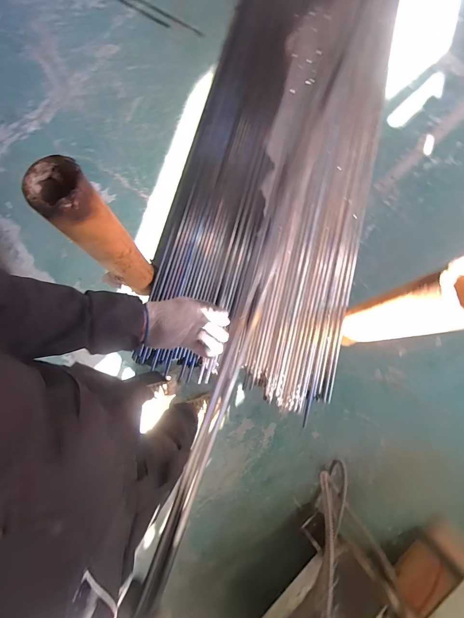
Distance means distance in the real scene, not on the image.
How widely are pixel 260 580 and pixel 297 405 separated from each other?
97.8cm

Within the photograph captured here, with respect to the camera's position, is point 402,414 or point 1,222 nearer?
point 402,414

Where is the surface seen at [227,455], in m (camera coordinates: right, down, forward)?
(-0.018, 0.629, 1.322)

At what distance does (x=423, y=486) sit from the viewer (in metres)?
1.25

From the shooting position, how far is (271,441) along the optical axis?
1327 millimetres

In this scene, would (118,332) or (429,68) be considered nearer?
(118,332)

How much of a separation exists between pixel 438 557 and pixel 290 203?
142.5 centimetres

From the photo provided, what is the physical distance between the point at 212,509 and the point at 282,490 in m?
0.30

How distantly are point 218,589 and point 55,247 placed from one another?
1639 millimetres

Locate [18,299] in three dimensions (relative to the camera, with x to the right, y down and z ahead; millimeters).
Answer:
(-268, -12, 387)

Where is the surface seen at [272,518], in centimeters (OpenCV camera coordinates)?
(16.5, 86.0, 126.4)

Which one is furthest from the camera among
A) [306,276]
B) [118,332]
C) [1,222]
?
[1,222]

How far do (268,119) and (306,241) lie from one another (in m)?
0.46

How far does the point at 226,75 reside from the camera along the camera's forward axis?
1.01 m

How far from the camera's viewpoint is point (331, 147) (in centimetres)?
87.6

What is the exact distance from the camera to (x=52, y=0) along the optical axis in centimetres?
179.3

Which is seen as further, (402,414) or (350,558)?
(402,414)

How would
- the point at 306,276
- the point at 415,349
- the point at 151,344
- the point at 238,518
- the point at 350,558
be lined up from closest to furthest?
the point at 151,344
the point at 306,276
the point at 350,558
the point at 238,518
the point at 415,349

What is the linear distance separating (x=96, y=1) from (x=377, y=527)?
3.07 meters

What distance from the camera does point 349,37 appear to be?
0.91 meters

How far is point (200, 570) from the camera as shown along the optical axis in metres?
1.21

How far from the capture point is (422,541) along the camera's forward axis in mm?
1239

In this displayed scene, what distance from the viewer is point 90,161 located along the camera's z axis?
5.139ft
